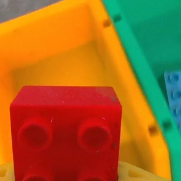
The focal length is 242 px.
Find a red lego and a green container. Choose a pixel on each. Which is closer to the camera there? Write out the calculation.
Red lego: pixel (65, 155), depth: about 6.6 cm
Green container: pixel (142, 7), depth: about 23.1 cm
Compare the depths: 6.6 < 23.1
Answer: red lego
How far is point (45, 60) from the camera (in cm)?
26.9
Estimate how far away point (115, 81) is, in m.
0.21
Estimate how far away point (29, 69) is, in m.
0.27
